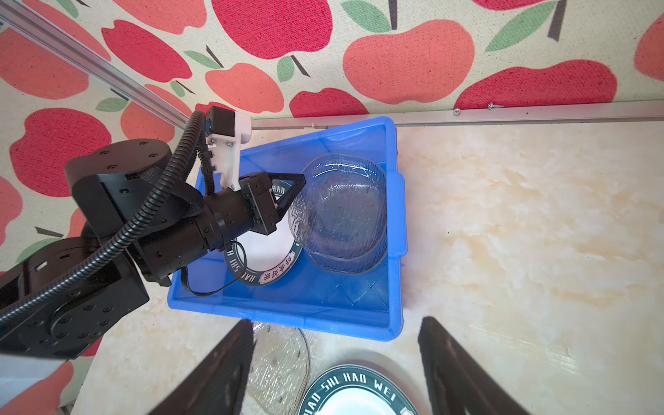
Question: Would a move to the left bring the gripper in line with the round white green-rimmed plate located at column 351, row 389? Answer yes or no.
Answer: no

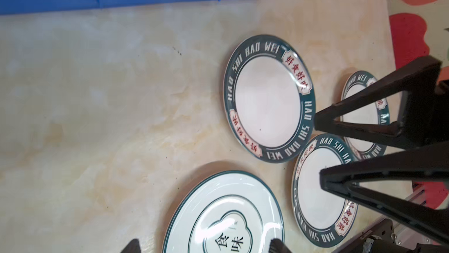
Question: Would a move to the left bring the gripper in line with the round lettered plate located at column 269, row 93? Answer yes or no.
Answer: no

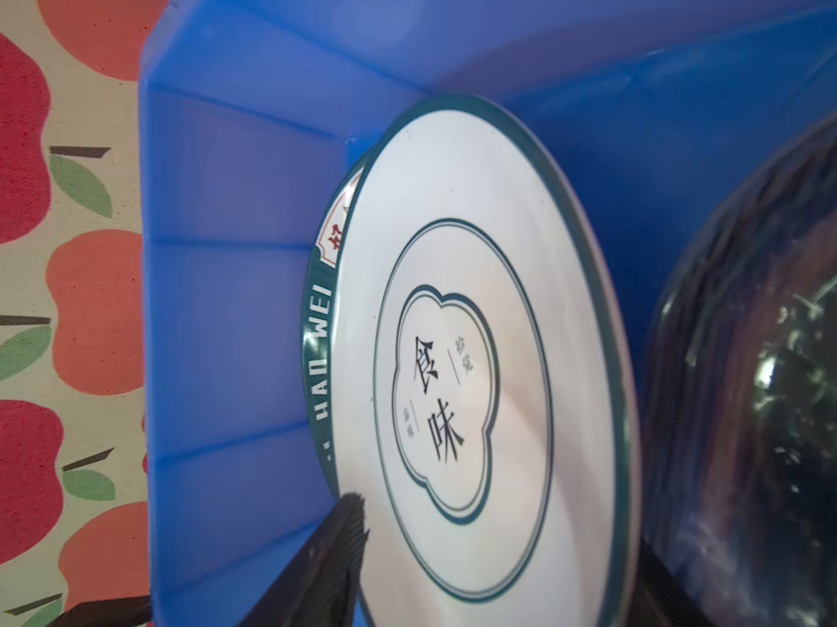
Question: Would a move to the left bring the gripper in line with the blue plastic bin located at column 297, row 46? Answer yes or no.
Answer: yes

